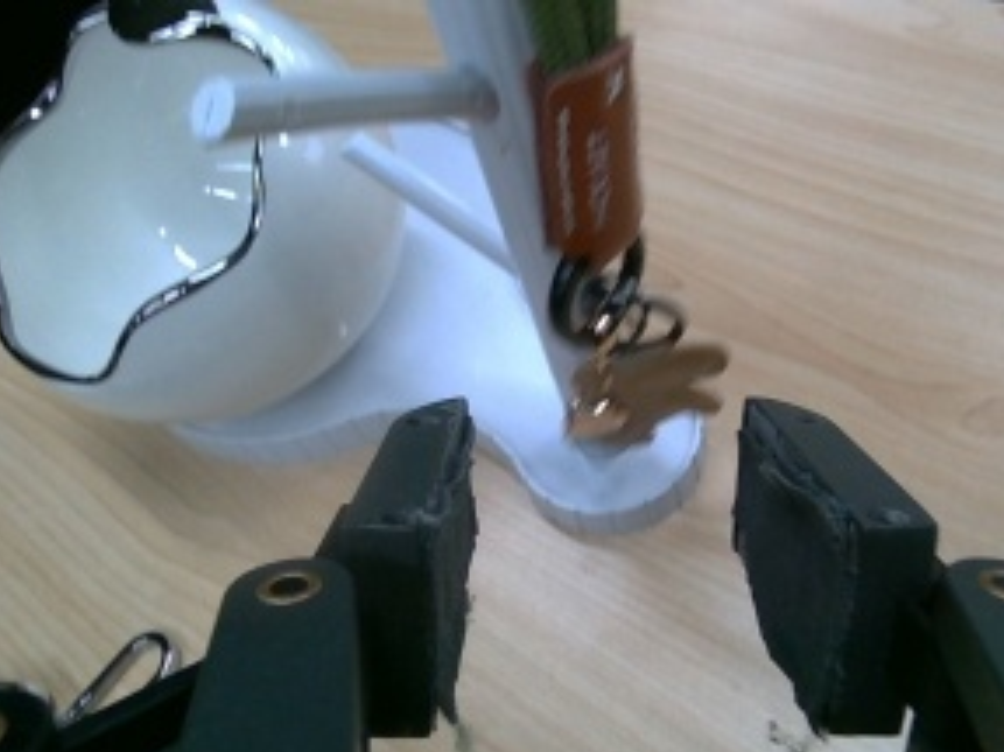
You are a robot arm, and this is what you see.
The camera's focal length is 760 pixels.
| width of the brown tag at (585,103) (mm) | 17 |
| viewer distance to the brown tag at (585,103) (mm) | 120 |
